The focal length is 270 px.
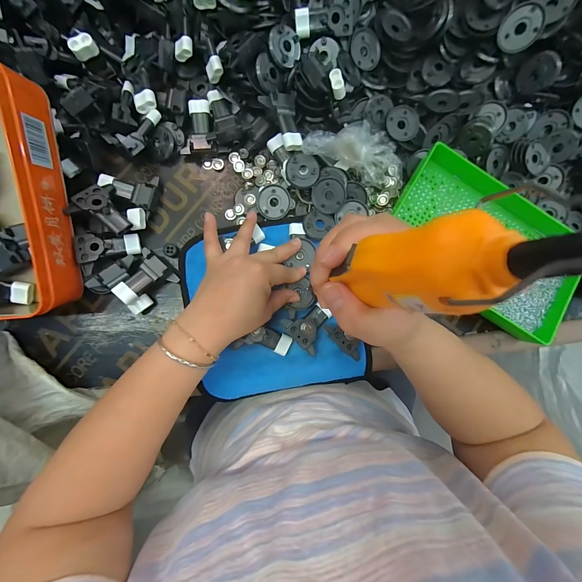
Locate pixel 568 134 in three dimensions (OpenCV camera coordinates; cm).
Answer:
(35.3, -20.0, 34.7)

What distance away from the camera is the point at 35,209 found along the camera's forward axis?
26.3 cm

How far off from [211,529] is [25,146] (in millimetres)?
375

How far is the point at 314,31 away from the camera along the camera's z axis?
319mm

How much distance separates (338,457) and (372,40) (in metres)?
0.478

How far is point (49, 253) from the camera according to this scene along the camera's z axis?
28.1 centimetres

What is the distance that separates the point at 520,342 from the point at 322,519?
0.326 metres

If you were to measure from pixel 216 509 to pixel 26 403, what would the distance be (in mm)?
254

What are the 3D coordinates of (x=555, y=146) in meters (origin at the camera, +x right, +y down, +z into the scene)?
(0.342, -0.187, 0.352)

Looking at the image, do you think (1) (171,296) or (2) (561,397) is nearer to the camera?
(1) (171,296)

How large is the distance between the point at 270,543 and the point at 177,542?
8.6cm

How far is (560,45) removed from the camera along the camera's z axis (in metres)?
0.324

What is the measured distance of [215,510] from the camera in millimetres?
231

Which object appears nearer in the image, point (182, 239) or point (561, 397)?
point (182, 239)

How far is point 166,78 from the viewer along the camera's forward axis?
0.348m

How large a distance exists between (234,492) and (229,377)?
0.392 feet

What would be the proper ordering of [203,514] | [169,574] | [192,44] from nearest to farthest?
[169,574], [203,514], [192,44]

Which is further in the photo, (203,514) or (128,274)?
(128,274)

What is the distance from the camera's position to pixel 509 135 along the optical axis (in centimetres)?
35.8

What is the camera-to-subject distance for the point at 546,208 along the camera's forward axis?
0.368 metres

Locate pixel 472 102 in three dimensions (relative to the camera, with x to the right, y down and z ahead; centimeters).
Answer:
(23.7, -24.7, 35.6)

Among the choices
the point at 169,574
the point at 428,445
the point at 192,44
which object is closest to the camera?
the point at 169,574

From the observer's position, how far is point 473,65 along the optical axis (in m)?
0.345
